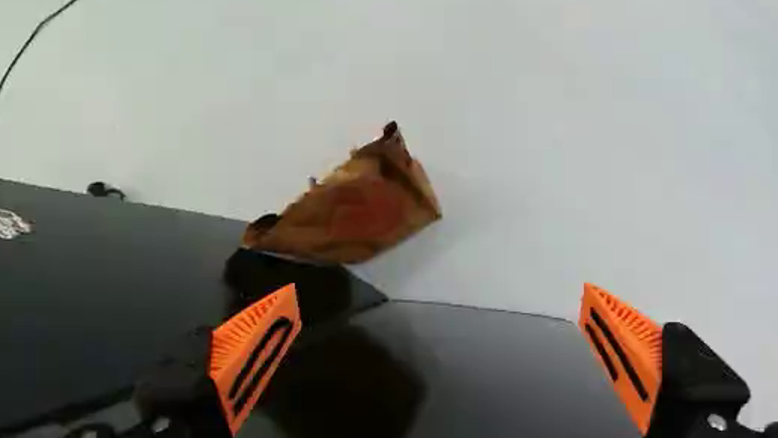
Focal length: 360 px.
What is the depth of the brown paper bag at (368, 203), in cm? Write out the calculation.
Real size ~ 35.2 cm
Edges: (295, 256), (420, 166)
Apparent size = sqrt((420 - 295)**2 + (256 - 166)**2) = 154 px
Distance from the camera = focal length * real size / apparent size = 360 * 35.2 / 154 = 82.3 cm
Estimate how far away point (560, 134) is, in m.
0.97
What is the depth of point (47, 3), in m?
1.33
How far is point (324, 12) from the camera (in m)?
1.14
